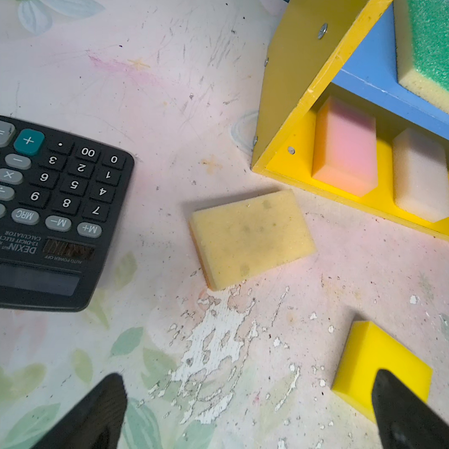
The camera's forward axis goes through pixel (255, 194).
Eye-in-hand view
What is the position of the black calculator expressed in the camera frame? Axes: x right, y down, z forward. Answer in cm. -16.8, 1.1, 19.9
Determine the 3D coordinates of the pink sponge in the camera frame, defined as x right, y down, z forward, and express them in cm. 11.5, -7.3, 32.6
